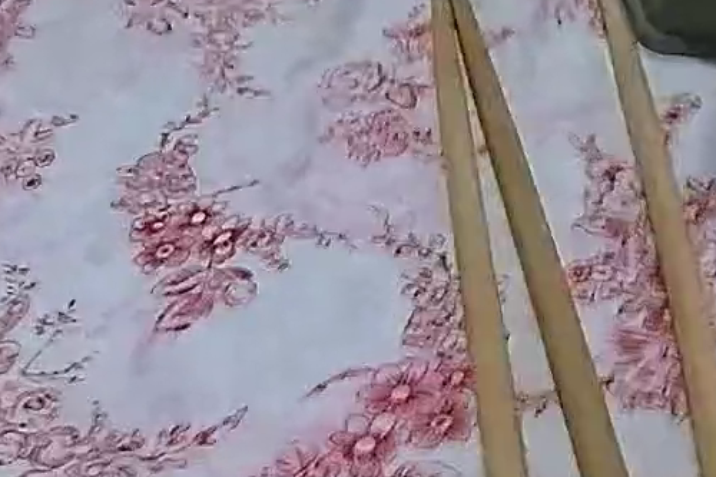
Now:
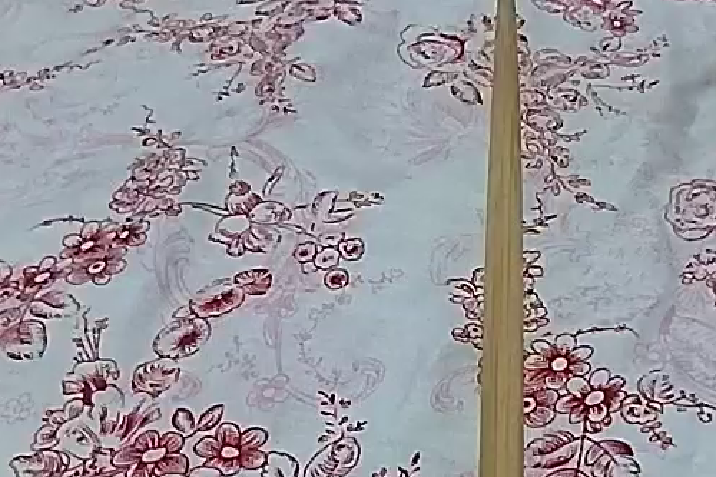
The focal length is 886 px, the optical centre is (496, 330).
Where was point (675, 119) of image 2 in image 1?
[341, 17]
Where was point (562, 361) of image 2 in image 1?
[199, 215]
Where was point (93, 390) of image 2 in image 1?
out of view
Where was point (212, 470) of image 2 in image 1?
out of view
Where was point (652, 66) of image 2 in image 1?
out of view
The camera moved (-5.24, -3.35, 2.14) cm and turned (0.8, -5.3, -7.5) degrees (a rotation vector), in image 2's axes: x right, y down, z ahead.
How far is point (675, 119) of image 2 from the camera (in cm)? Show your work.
In image 1: (341, 17)
Lens distortion: too large to triangulate
Estimated depth ≈ 20.6 cm
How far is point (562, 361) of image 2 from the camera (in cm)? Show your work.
In image 1: (199, 215)
Lens distortion: too large to triangulate
Estimated depth ≈ 15.7 cm
